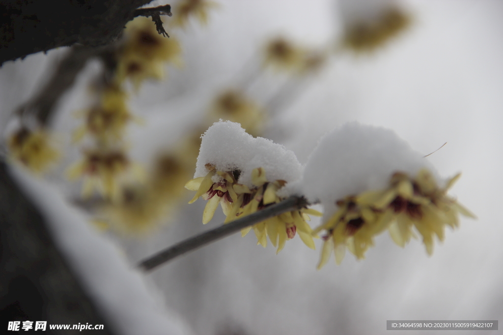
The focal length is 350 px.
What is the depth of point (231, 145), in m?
0.043
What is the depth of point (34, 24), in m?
0.043
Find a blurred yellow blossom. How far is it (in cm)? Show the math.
Location: (104, 171)
Endpoints: (68, 174), (140, 168)
Apparent span = sqrt((140 - 68)^2 + (174 - 168)^2) = 72 px
True span: about 2.5 cm
Depth = focal length * true span / apparent span = 350 * 2.5 / 72 = 12.2 cm
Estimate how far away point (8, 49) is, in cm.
4.4
